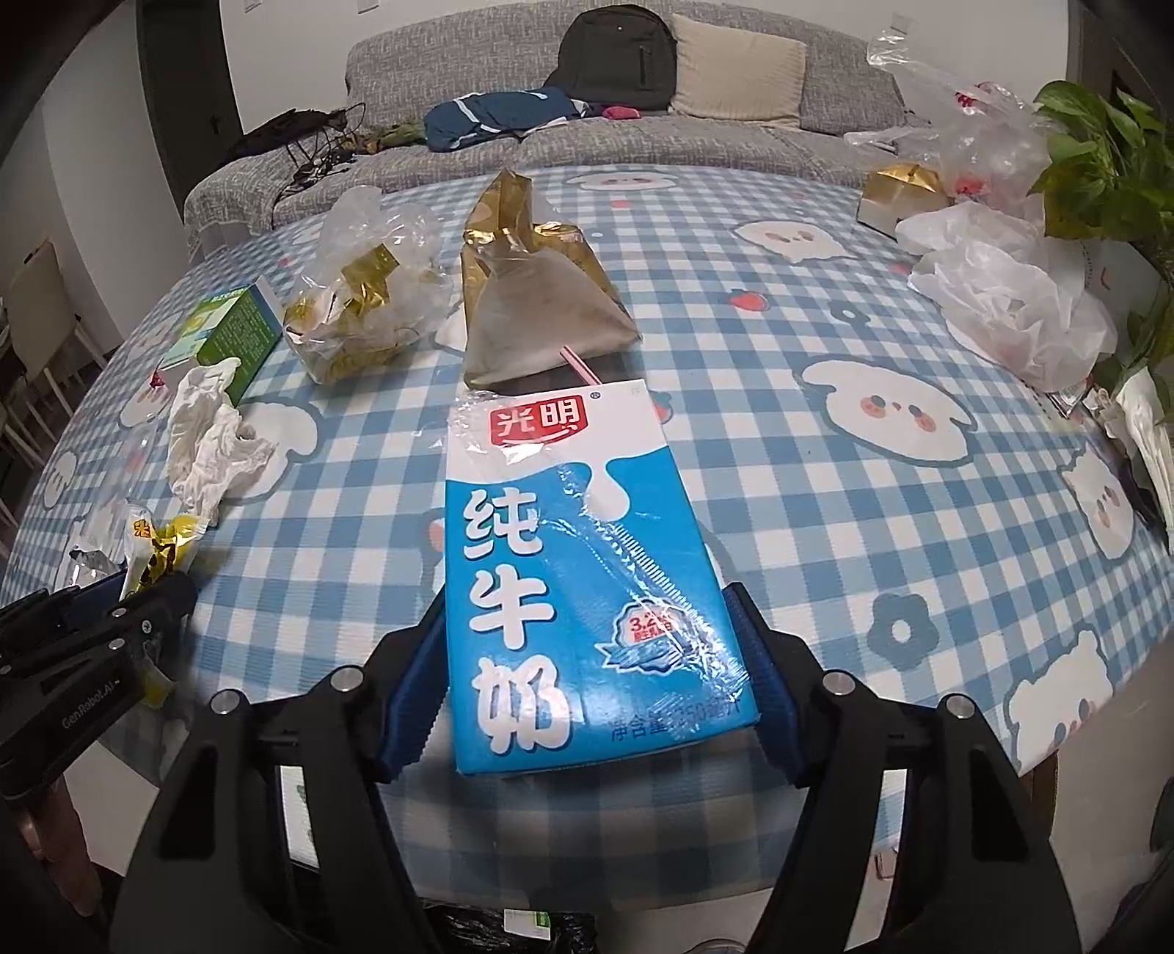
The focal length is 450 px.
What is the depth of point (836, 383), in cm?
20.2
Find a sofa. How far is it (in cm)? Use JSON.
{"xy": [514, 147], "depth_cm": 79.9}
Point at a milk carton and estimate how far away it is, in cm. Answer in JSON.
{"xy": [573, 573], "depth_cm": 10.2}
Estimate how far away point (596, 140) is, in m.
0.744
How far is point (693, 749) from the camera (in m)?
0.112
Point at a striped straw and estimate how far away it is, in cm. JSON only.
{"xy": [580, 365], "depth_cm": 18.0}
